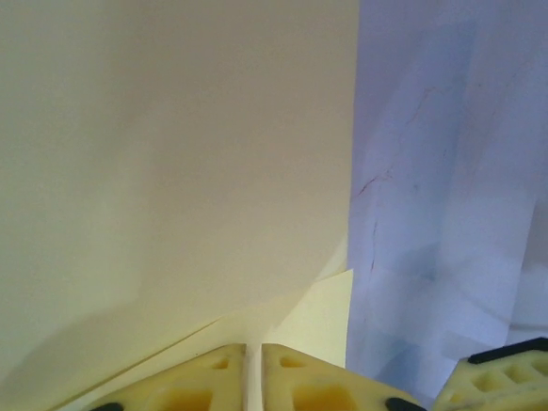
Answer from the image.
The paper at [149, 165] within 3 cm of the fingers' ends? Format: JSON
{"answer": false}
